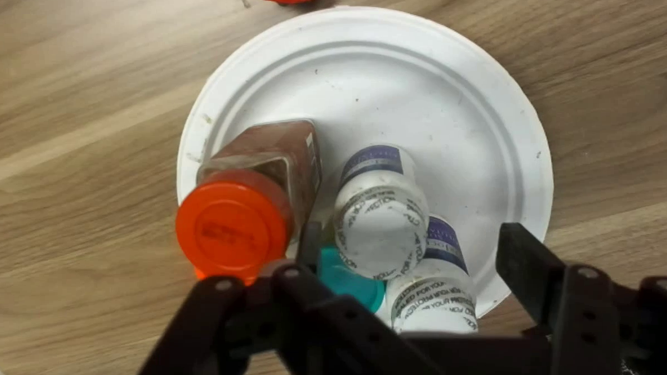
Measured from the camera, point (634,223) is 10 inches away.
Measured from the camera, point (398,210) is 7 inches away.
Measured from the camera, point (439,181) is 10 inches away.
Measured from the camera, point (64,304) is 13 inches away.
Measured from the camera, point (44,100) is 10 inches away.
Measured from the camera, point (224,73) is 9 inches away.
